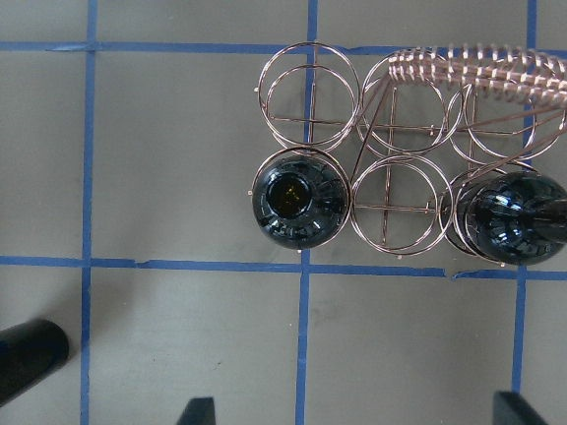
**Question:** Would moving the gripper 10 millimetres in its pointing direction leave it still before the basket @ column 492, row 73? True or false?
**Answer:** True

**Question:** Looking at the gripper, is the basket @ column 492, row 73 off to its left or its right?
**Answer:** Right

